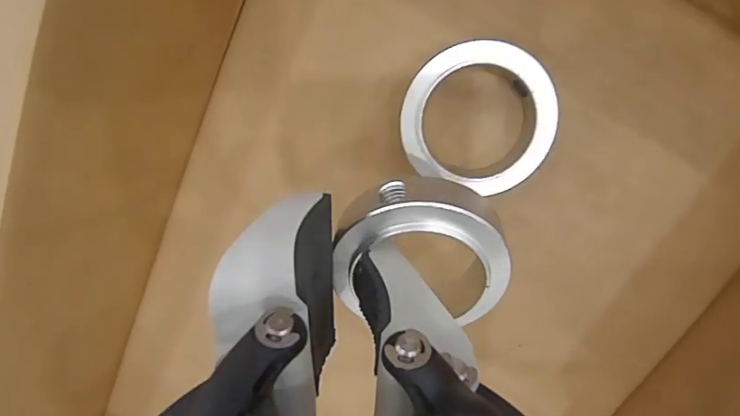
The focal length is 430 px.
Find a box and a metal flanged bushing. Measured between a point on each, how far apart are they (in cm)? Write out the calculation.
Box: at (123, 4), depth ≈ 11.6 cm
Metal flanged bushing: at (532, 80), depth ≈ 13.1 cm
Gap in the image plane ≈ 12.0 cm
Depth gap = 13.1 − 11.6 = 1.5 cm
Total distance = √(gap in the image plane² + depth gap²) = √(12.0² + 1.5²) = 12.1 cm
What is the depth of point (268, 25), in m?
0.15
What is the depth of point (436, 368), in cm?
8.1
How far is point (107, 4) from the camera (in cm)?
11.3
